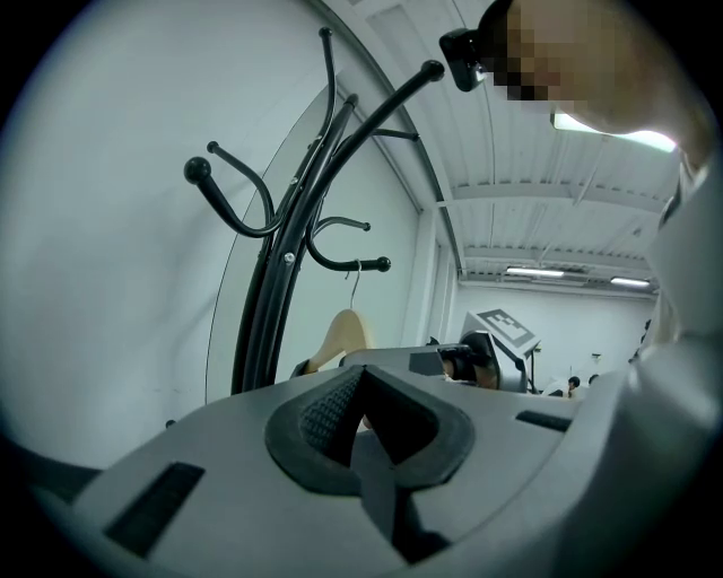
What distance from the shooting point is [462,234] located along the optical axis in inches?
104.27

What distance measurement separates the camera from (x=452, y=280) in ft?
10.349

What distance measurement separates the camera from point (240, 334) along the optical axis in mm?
176

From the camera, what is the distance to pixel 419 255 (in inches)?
70.75

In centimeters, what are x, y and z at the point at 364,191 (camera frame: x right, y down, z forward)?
(1.0, -62.9, 102.8)

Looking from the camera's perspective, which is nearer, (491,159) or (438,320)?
(491,159)

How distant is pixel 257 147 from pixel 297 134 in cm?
40.0

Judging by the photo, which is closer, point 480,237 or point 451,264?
point 480,237

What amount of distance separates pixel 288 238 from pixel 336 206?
0.759 m

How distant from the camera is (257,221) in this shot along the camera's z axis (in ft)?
1.734

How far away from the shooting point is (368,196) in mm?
1068

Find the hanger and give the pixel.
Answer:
(340, 338)

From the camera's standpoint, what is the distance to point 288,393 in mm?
70

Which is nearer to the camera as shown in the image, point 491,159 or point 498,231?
point 491,159

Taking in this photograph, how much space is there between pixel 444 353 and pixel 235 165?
1.150 feet

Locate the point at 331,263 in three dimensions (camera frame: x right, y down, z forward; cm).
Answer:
(-4.0, -3.0, 21.4)

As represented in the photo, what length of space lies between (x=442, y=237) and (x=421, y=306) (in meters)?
1.412

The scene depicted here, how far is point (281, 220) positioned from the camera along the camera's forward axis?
0.591 feet
